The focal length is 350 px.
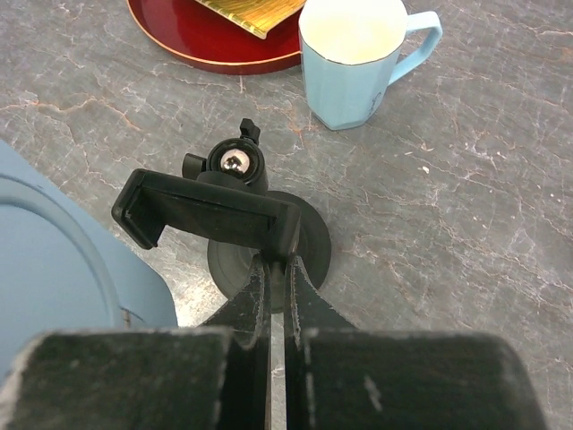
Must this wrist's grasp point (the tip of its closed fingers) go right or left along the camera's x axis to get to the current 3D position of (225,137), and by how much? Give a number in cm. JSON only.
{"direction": "left", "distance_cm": 6.1}

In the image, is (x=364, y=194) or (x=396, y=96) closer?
(x=364, y=194)

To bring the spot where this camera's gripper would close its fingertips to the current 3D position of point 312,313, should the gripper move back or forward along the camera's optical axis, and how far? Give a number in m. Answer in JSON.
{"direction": "back", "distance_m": 0.063}

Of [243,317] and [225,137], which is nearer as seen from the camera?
[243,317]

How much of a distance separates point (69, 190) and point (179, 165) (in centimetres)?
11.7

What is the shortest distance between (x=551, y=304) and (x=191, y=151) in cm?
36.2

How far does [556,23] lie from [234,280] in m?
0.449

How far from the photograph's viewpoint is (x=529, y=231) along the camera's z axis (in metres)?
0.316

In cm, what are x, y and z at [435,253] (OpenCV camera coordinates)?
(13.6, 3.4, 31.5)

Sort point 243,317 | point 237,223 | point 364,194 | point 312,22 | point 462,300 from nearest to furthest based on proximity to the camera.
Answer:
point 243,317
point 237,223
point 312,22
point 462,300
point 364,194

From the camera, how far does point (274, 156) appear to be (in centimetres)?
35.7

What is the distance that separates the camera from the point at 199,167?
185mm

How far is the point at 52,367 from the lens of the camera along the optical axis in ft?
0.107

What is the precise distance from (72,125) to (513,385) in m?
0.451

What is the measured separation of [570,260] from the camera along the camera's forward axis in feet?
1.004

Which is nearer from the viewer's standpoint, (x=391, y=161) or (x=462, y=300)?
(x=462, y=300)

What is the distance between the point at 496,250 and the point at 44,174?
1.494 feet

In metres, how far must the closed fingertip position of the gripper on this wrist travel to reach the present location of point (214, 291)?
0.185

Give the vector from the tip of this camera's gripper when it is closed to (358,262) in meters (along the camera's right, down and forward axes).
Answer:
(0.069, 0.022, 0.168)

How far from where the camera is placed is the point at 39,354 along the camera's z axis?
3.4 cm

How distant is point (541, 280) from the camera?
302 millimetres

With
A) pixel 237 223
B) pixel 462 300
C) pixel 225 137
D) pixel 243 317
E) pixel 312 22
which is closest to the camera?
pixel 243 317

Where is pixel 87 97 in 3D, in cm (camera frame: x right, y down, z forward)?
(-22.6, -13.6, 39.6)

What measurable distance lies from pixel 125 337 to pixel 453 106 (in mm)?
401

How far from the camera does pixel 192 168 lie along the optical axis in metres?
0.188

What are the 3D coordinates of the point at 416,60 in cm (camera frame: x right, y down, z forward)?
(11.9, -14.1, 31.4)

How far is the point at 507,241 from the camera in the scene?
0.315 m
